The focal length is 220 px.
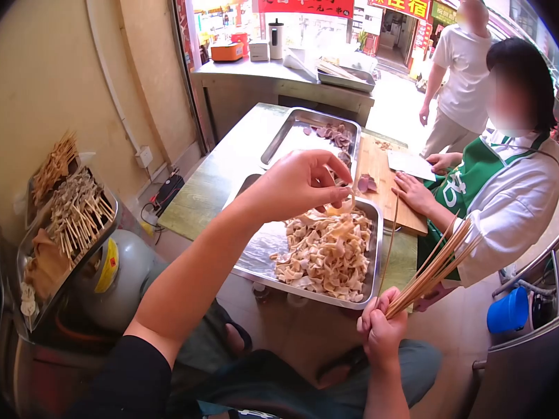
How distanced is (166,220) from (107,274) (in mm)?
208

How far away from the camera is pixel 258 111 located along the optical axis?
31.34 inches

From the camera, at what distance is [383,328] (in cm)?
25.8

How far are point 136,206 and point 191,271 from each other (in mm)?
954

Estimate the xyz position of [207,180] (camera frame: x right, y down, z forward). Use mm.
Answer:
(-198, -81, 565)

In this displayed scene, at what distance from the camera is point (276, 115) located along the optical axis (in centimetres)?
76.6

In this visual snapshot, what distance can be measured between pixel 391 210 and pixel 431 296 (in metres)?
0.495

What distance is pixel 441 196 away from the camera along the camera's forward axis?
522 millimetres

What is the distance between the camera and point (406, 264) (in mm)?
443

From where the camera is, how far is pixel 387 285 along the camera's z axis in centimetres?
40.6

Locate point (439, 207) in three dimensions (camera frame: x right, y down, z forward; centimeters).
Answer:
(40.5, -0.3, 43.3)

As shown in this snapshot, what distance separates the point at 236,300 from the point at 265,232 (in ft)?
1.993

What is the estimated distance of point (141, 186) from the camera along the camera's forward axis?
39.80 inches

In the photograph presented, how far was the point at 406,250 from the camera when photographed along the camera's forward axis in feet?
1.520

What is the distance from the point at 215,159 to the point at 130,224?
1.405ft

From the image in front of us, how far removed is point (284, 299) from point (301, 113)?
2.379 feet

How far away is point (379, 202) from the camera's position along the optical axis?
0.520 metres

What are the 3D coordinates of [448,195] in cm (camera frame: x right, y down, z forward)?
(50.0, -3.8, 48.5)
